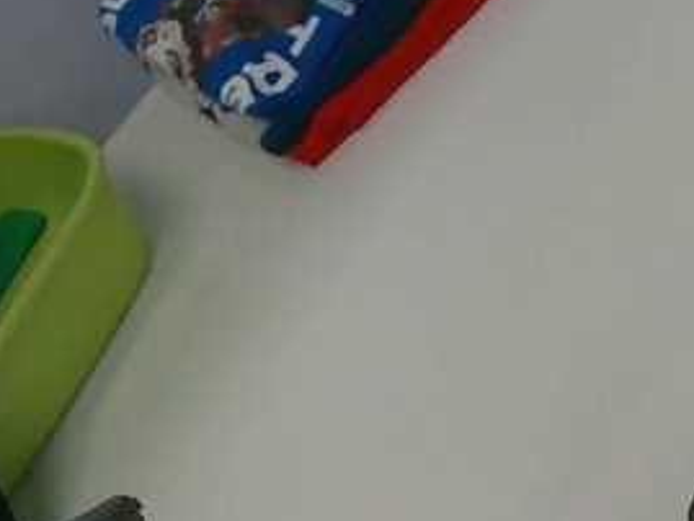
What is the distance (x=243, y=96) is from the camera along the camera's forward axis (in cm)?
65.8

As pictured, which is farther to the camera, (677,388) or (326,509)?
(326,509)

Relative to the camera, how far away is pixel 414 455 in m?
0.48

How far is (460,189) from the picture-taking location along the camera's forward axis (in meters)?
0.58

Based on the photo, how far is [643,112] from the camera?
53.2 centimetres

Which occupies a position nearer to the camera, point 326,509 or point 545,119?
point 326,509

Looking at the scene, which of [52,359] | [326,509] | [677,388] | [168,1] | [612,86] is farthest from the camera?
[168,1]

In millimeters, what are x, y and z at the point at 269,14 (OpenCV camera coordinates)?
(-49, -159, 689)

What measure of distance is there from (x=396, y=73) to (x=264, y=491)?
292 millimetres

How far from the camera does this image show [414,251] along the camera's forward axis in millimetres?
566

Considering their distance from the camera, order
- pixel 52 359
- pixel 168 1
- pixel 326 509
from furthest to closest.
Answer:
pixel 168 1 → pixel 52 359 → pixel 326 509

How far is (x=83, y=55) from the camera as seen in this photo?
89.6 centimetres

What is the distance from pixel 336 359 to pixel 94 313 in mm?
190

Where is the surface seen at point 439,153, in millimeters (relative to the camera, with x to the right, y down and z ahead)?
(56, -62, 607)

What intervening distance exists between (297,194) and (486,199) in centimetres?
14.9

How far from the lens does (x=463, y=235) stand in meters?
0.55

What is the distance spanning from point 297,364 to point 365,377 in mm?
51

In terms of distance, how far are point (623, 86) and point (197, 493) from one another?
0.32 m

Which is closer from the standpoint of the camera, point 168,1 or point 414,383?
point 414,383

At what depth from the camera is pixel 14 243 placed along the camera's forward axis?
809mm

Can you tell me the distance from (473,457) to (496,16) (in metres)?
0.32

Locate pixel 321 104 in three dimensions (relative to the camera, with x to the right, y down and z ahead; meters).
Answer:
(-0.015, -0.098, 0.665)

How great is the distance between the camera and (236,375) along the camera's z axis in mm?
586
